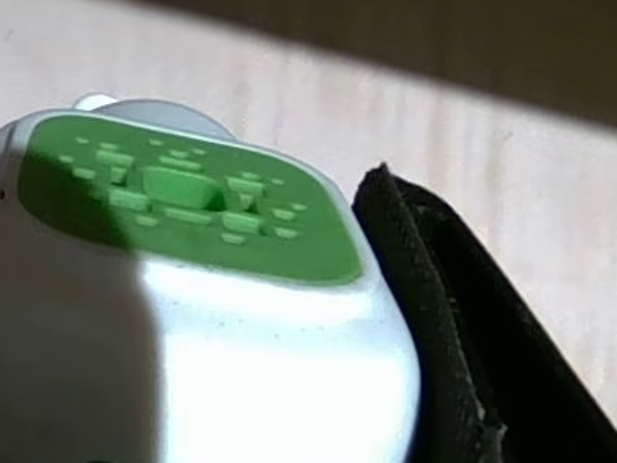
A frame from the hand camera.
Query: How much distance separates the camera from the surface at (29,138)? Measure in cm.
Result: ~9.8 centimeters.
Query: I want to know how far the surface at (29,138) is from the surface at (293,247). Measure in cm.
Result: ~2.9 centimeters.
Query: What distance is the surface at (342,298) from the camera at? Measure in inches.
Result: ~3.7 inches.
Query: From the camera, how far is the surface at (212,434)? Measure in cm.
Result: ~8.3 centimeters.
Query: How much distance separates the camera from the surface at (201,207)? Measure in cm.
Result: ~10.2 centimeters.
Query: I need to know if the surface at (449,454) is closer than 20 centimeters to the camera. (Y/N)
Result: Y.
